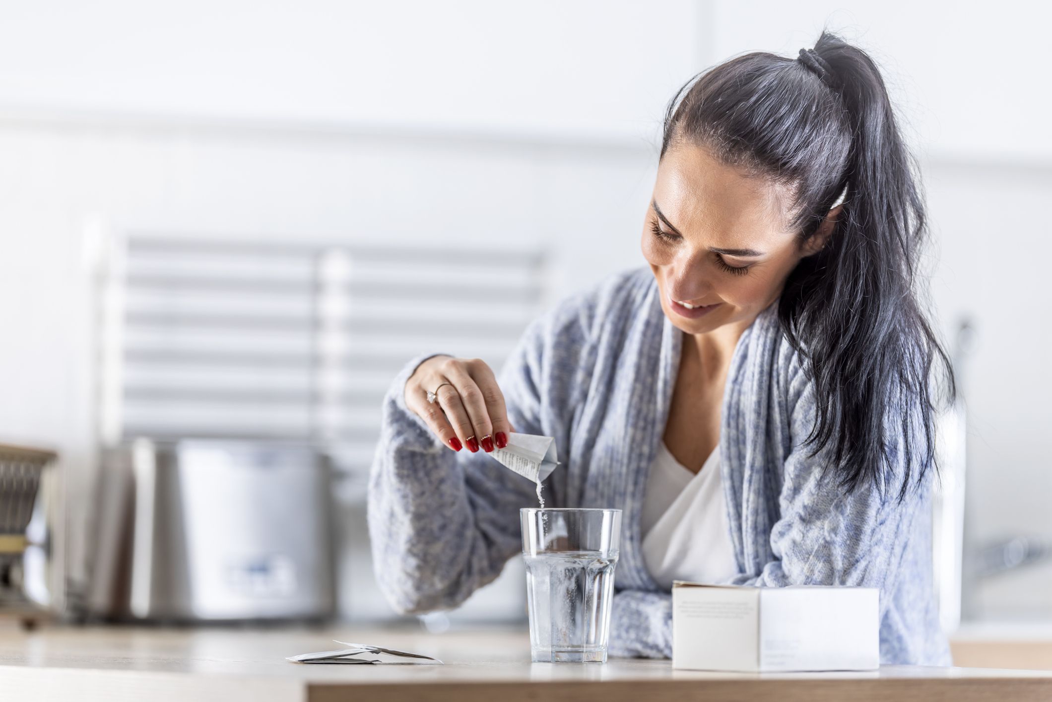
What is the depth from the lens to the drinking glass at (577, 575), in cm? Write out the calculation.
Edges: (570, 508), (570, 662)
Actual size parallel to the image plane: about 12.7 cm
Size in the image = 662 - 508 = 154 px
Focal length: about 2590 px
Depth = focal length * actual size / size in the image = 2590 * 12.7 / 154 = 213.6 cm
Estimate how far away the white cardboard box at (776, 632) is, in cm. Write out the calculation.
Edges: (673, 625), (878, 632)
Actual size parallel to the image plane: about 16.3 cm
Size in the image = sqrt((878 - 673)^2 + (632 - 625)^2) = 205 px
Depth = focal length * actual size / size in the image = 2590 * 16.3 / 205 = 205.9 cm
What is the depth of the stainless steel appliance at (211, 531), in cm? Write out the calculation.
Edges: (94, 529), (333, 529)
Actual size parallel to the image plane: about 33.0 cm
Size in the image = 333 - 94 = 239 px
Depth = focal length * actual size / size in the image = 2590 * 33.0 / 239 = 357.6 cm
